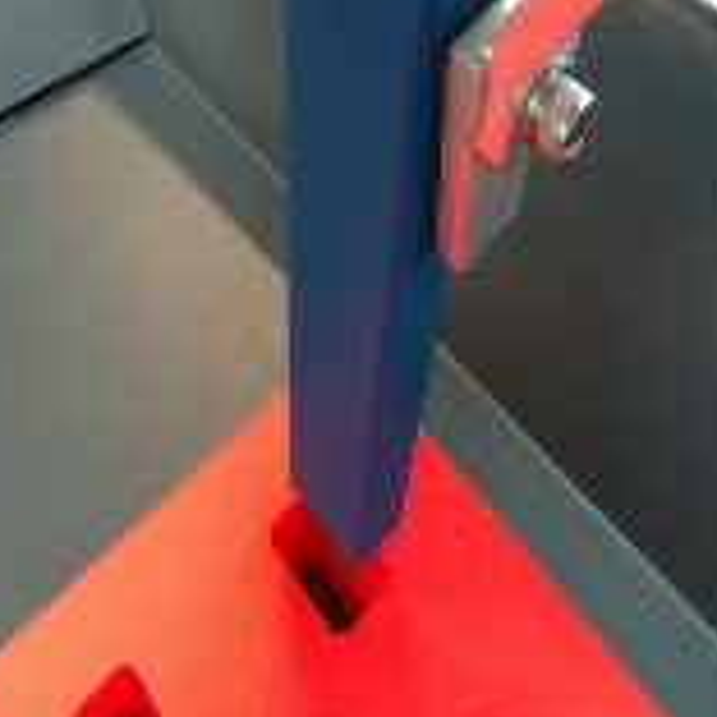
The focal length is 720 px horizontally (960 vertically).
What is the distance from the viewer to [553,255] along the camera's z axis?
290 millimetres

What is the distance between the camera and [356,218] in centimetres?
14.5

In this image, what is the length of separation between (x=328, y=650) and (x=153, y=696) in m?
0.051

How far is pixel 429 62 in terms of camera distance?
117mm

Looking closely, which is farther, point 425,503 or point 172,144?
point 172,144

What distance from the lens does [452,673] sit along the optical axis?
0.725 ft

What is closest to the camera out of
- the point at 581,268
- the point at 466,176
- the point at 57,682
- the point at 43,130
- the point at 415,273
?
the point at 466,176

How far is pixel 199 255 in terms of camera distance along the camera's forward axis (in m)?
0.350

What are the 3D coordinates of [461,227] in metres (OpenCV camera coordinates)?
(0.020, -0.019, 0.135)

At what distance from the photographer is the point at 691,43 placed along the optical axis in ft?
0.771

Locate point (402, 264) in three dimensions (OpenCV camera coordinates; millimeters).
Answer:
(9, -15, 146)

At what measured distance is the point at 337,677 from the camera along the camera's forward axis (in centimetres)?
21.7

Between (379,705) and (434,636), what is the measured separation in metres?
0.024

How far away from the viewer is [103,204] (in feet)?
1.176

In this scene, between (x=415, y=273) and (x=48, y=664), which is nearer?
(x=415, y=273)

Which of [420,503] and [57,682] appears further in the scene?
[420,503]

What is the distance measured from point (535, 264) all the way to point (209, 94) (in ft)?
0.675

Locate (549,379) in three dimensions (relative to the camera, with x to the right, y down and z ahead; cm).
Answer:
(8.2, 0.6, 30.7)

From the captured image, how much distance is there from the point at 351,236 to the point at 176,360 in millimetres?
191

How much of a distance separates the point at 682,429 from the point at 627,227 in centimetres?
6.3

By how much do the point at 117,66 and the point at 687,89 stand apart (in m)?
0.308

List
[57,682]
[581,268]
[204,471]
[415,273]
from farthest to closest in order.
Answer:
[581,268] > [204,471] > [57,682] > [415,273]

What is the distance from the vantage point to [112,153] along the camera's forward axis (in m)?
0.376
